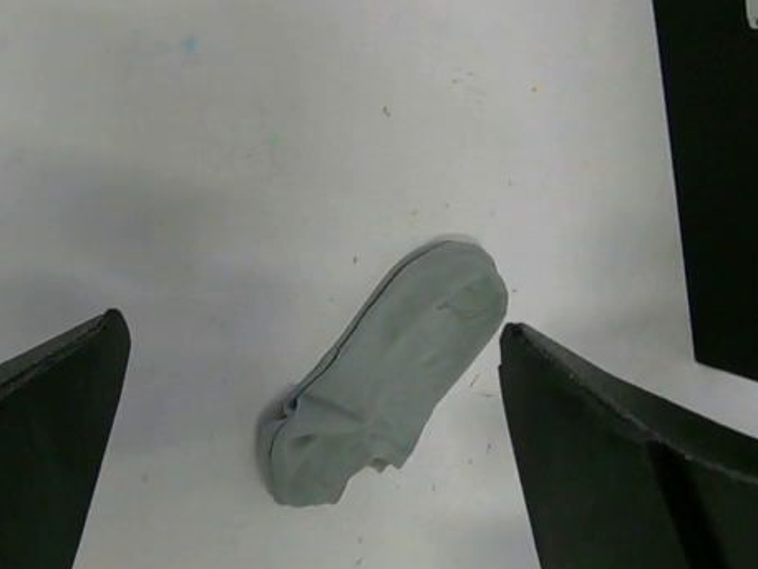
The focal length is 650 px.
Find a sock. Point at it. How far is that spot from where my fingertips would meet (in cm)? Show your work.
Where the fingertips would meet: pixel (311, 333), depth ≈ 14.9 cm
Sock: pixel (390, 369), depth ≈ 35.7 cm
Ahead = object depth − fingertip depth = 35.7 − 14.9 = 20.8 cm
Right of the fingertips ≈ 3.5 cm
Down from the fingertips ≈ 4.4 cm
Total distance = √(ahead² + right² + down²) = √(20.8² + 3.5² + 4.4²) = 21.5 cm
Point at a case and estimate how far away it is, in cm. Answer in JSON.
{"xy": [714, 103], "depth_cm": 41.7}
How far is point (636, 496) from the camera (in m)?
0.082
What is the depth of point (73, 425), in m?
0.119
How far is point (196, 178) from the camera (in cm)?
27.8
